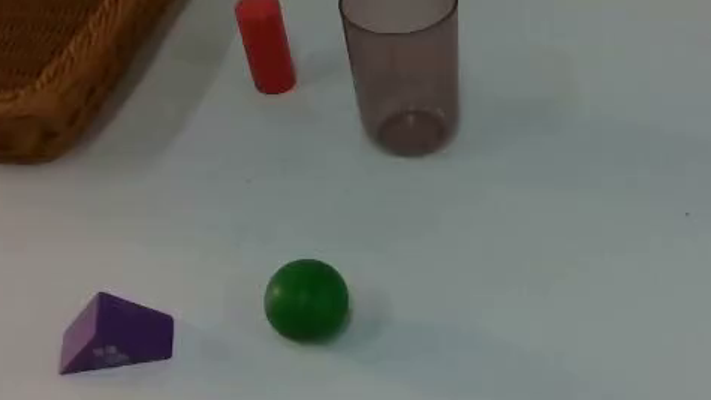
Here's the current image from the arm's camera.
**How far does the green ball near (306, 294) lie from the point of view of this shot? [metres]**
0.466 m

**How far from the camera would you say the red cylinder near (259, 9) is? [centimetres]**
59.1 cm

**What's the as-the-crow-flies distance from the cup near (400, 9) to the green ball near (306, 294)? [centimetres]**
19.7 cm

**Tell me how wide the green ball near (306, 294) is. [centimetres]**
4.3 cm

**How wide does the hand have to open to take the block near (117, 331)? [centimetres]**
3.8 cm

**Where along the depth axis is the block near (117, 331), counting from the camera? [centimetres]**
46.6 cm

